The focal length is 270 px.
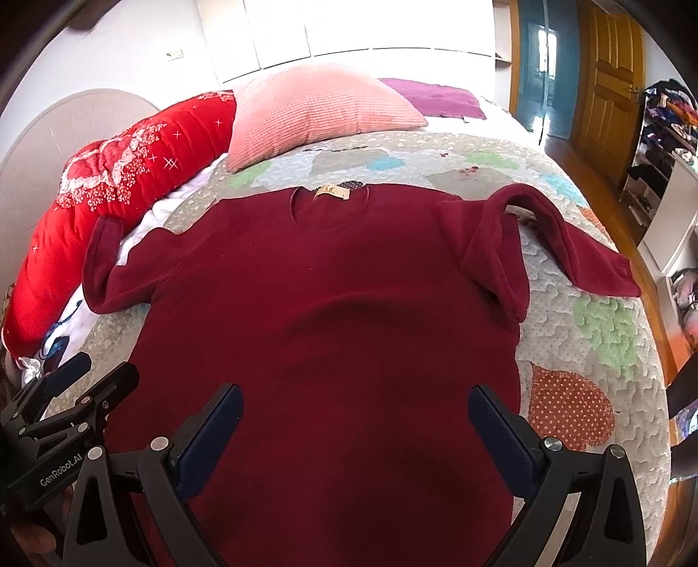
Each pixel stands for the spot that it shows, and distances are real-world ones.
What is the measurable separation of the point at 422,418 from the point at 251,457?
0.118m

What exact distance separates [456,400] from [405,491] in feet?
0.224

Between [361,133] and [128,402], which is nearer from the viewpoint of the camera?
[128,402]

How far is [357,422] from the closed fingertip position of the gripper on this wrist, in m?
0.050

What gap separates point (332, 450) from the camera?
154 millimetres

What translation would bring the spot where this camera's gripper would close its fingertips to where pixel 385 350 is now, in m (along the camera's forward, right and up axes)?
(0.061, 0.024, 0.007)

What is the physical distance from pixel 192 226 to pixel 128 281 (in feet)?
0.416

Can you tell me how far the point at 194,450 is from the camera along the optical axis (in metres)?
0.064

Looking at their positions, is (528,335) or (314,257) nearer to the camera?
(528,335)

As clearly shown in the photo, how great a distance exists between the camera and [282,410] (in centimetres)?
17.4

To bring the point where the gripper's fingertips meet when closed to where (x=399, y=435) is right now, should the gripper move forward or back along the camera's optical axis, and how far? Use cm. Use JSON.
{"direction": "forward", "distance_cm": 2.5}

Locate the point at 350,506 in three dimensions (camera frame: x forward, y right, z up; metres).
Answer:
(0.131, -0.001, -0.119)

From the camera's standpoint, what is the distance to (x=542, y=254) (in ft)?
0.745

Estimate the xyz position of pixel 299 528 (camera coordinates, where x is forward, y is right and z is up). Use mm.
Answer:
(123, -32, -136)

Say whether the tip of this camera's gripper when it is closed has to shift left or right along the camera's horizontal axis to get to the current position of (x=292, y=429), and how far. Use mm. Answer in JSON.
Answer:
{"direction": "left", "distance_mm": 40}

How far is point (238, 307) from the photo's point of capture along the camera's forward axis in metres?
0.233

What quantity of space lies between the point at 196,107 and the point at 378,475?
0.820 m

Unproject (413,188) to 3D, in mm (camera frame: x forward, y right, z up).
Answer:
(308, 78, 151)

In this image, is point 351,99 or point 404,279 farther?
point 351,99

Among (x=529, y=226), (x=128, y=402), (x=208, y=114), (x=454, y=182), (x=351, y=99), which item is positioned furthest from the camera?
(x=208, y=114)

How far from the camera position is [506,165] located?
329 millimetres

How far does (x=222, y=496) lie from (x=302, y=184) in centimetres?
40.2

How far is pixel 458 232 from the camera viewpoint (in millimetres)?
222

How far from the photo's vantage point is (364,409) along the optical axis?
0.551ft

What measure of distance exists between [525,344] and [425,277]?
103 mm

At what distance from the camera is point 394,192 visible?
1.013 ft

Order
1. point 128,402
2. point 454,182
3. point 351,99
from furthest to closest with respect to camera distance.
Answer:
point 351,99, point 454,182, point 128,402
